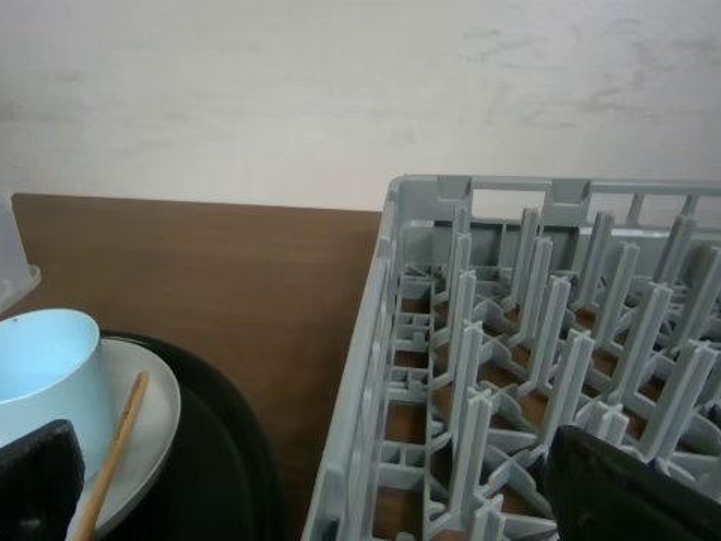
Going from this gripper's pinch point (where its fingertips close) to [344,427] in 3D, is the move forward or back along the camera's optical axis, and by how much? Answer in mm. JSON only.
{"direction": "forward", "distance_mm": 95}

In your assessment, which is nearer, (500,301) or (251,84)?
(500,301)

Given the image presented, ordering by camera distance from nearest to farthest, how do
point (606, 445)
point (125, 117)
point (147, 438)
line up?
point (606, 445), point (147, 438), point (125, 117)

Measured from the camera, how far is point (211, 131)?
61.7cm

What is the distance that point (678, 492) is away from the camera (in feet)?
0.23

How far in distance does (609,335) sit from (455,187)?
17.1 centimetres

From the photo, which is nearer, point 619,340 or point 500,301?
point 619,340

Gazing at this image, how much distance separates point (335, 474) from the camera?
171 millimetres

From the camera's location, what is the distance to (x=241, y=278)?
0.49 meters

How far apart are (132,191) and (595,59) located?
1.964 feet

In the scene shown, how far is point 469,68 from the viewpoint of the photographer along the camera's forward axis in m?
0.54

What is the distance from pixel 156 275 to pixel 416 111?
0.34m

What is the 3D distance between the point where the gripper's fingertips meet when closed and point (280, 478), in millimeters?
199

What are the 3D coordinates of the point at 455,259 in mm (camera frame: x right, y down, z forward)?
(76, -9, 408)

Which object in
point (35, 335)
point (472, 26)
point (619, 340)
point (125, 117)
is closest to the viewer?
point (35, 335)

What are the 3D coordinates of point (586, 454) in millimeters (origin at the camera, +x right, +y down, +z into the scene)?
(38, 31, 86)

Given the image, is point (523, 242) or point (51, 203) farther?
point (51, 203)

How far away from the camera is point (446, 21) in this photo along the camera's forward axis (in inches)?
20.41

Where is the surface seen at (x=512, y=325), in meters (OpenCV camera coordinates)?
(0.119, 0.043, 0.399)

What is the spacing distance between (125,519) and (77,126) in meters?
0.58

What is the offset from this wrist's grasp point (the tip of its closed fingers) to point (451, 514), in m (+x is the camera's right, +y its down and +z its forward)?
(0.055, 0.087, 0.153)

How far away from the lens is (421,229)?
0.46 meters

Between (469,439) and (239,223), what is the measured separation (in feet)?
1.48

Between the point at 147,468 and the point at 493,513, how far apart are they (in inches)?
7.57

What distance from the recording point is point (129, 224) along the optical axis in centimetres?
60.8

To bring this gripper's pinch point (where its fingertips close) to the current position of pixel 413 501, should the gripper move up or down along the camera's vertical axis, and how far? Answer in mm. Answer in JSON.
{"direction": "down", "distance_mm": 91}

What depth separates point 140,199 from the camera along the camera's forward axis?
0.68 meters
